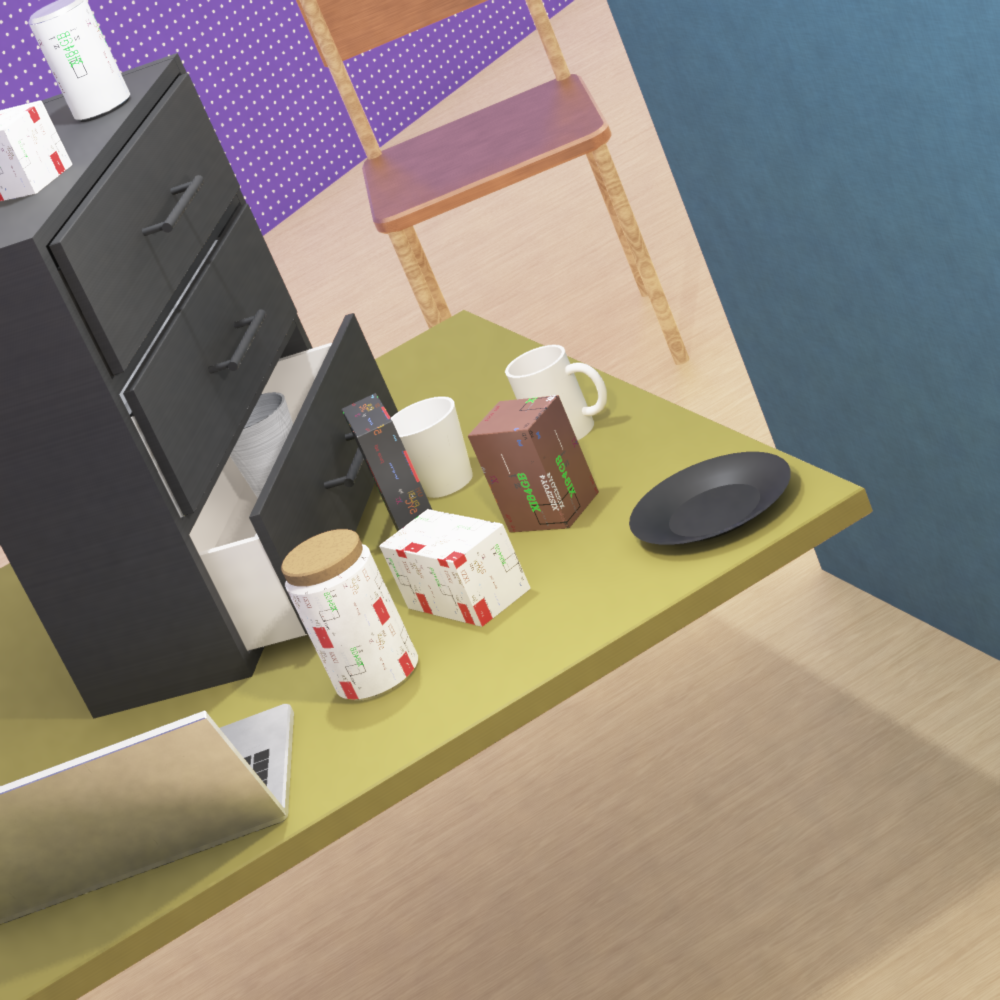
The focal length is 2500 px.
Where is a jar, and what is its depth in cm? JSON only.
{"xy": [349, 615], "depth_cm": 238.7}
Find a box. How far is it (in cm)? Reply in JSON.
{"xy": [387, 460], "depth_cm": 258.0}
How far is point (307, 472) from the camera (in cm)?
265.8
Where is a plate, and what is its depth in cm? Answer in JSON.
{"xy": [710, 498], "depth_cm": 252.3}
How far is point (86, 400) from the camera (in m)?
2.443
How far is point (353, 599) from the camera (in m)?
2.384
